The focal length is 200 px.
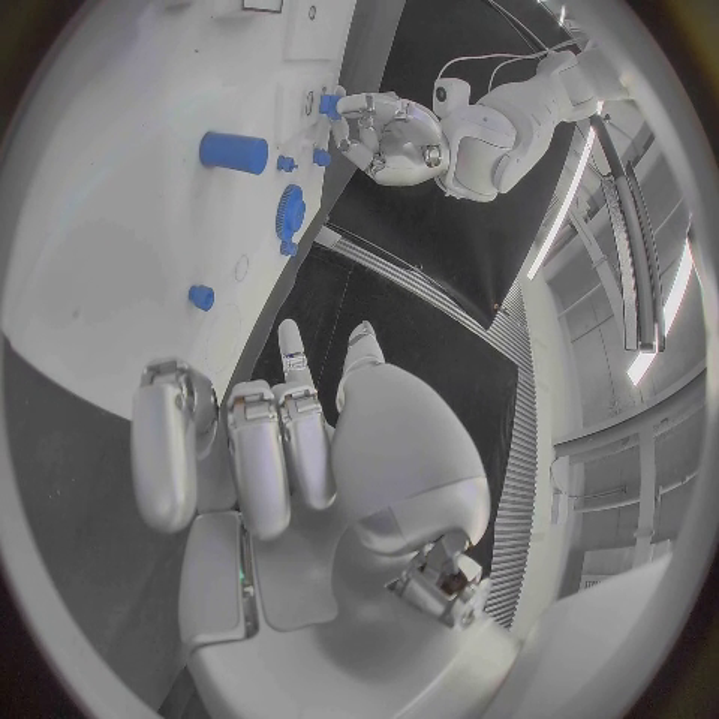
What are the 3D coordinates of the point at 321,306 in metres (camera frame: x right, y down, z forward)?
(-0.140, -0.187, 0.873)

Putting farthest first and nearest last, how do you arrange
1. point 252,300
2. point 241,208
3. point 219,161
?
point 252,300 > point 241,208 > point 219,161

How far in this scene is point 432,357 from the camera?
3.055ft

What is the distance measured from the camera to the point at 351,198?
0.942 meters

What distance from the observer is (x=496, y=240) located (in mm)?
888

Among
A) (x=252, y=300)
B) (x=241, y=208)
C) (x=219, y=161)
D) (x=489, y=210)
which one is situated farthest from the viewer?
(x=489, y=210)

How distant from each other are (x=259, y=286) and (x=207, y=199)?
0.491 ft

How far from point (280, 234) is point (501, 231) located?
1188 millimetres

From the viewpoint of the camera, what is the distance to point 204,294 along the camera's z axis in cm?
11.2

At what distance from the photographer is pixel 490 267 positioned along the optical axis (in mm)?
964

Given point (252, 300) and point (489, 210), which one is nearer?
point (252, 300)

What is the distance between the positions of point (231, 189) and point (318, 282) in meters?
0.794

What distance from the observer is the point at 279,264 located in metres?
0.285

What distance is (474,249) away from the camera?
946 mm

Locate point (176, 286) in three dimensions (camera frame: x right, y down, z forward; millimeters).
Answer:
(-110, -36, 94)

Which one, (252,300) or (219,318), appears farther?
(252,300)

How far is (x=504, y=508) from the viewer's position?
0.807 meters

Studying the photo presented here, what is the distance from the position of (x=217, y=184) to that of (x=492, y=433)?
1.224 m

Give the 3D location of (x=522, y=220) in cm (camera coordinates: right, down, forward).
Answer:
(94.6, -62.2, 79.4)

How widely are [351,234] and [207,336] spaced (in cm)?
101.6

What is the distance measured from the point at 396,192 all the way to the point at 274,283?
3.027 feet

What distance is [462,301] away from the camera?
1089 mm

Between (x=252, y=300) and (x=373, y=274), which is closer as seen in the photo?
(x=252, y=300)
